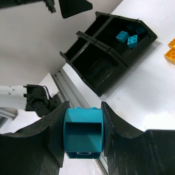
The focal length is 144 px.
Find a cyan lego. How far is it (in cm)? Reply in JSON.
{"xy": [83, 133], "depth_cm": 11.1}
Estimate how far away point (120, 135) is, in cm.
6.5
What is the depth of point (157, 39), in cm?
43.4
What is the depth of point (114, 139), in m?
0.062
